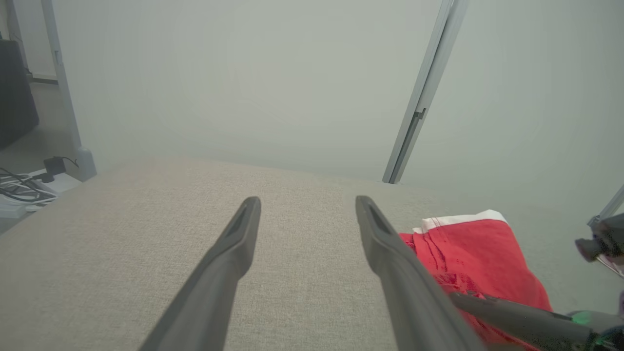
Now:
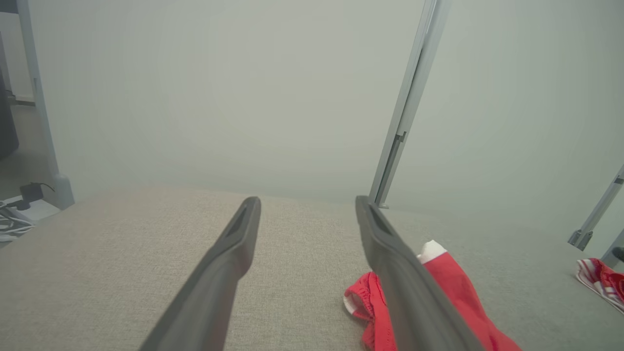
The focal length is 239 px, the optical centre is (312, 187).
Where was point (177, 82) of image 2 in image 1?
[194, 54]
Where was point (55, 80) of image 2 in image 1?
[74, 52]
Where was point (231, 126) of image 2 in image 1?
[247, 100]
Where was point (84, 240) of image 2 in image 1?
[116, 203]
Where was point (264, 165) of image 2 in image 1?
[280, 141]
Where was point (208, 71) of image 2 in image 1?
[225, 43]
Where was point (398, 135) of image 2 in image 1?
[417, 112]
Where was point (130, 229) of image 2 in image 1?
[158, 194]
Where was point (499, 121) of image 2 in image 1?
[524, 99]
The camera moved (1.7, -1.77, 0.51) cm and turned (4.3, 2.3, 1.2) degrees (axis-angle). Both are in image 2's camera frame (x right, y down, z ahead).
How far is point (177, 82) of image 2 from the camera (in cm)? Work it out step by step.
Same point in image 1: (194, 54)
Lens distortion: small
Corrected for the turn = (194, 54) rotated by (-4.3, -2.3, -1.2) degrees = (184, 77)
Shift in x = 184 − 177 = 7 px, too small to triangulate
Depth ≈ 61.4 cm
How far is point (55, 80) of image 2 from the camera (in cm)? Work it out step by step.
Same point in image 1: (74, 52)
Lens distortion: too large to triangulate
Depth ≈ 56.7 cm
